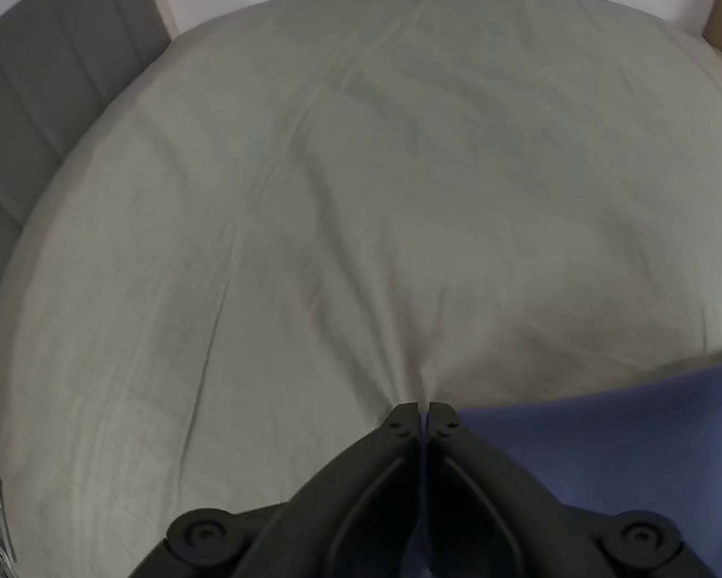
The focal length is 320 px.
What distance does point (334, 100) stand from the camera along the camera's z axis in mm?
226

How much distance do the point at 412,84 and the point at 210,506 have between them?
0.307m

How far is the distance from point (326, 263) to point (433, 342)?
66 mm

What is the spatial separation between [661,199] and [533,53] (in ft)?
0.685

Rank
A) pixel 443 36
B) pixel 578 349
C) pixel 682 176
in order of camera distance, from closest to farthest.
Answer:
pixel 578 349
pixel 682 176
pixel 443 36

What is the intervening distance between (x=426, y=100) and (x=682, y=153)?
0.722 feet

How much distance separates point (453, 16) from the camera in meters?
0.293

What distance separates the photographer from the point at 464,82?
211mm

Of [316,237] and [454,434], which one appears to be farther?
[316,237]

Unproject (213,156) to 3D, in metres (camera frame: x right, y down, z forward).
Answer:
(-0.122, -0.102, 0.225)

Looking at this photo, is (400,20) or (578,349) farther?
(400,20)

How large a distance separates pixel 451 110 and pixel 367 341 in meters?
0.172

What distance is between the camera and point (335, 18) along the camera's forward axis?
1.129 feet

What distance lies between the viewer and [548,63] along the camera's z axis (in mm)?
216

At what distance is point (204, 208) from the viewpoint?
0.199 m

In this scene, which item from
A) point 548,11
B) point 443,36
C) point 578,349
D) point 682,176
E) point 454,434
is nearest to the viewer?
point 454,434

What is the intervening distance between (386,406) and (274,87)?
0.957ft

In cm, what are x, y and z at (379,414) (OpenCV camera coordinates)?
(0.6, 5.2, 12.4)

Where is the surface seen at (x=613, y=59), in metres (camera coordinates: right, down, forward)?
(0.276, -0.268, 0.214)

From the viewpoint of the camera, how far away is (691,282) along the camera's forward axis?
0.108m

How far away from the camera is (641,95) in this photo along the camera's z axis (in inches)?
7.07

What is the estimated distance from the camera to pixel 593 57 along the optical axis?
21.8cm

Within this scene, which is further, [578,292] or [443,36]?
[443,36]
